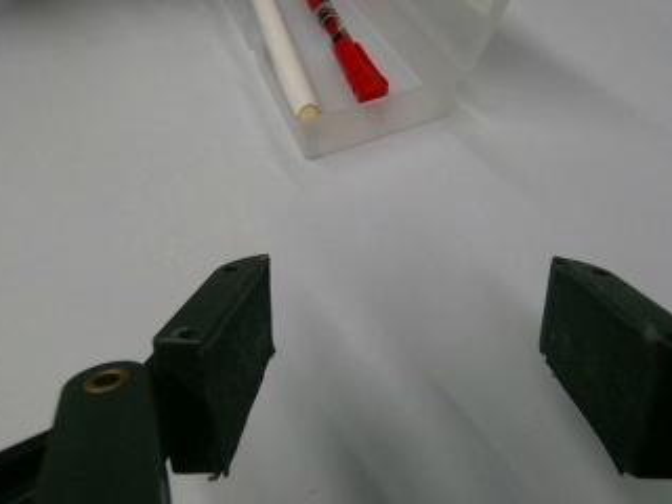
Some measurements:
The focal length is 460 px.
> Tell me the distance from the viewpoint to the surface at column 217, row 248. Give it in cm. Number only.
16.4
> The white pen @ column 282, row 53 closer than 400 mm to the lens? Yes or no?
yes
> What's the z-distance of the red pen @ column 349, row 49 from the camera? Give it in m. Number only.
0.213
